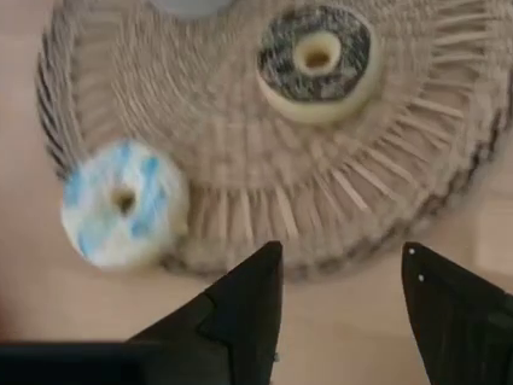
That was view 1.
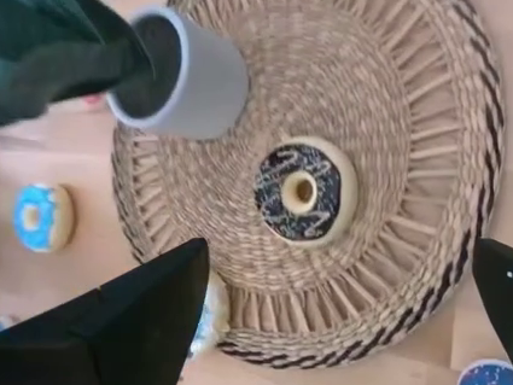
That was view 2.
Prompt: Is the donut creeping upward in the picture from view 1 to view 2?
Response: no

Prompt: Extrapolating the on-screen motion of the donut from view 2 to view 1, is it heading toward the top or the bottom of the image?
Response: the top

